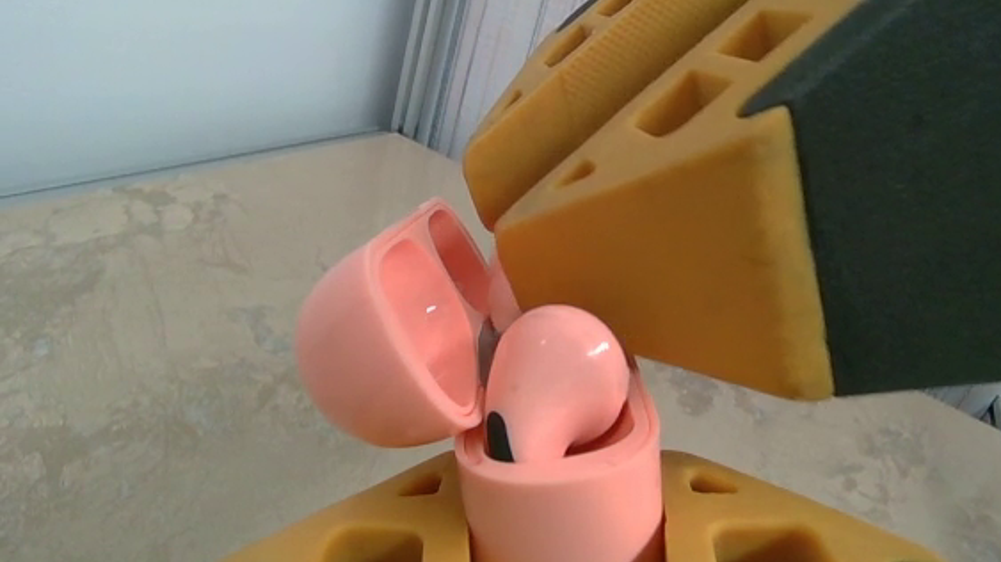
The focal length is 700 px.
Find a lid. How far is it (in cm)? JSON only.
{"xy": [393, 319], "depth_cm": 6.5}
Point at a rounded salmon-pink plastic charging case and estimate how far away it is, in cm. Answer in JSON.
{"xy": [566, 530], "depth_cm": 6.3}
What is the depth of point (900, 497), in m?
0.483
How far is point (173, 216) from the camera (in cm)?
53.3
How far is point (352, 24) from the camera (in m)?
0.831
